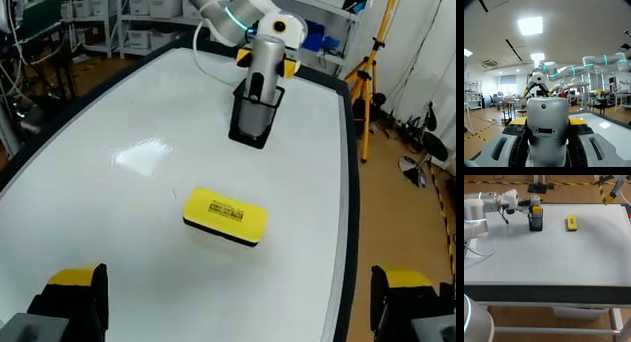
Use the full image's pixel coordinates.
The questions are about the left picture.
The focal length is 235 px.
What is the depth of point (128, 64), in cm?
221.4
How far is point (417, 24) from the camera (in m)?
1.506
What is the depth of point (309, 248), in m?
0.311
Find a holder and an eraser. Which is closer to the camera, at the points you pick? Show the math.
Holder: pixel (254, 118), depth ≈ 39.2 cm
Eraser: pixel (224, 216), depth ≈ 30.0 cm
Comparison: 30.0 < 39.2
Answer: eraser
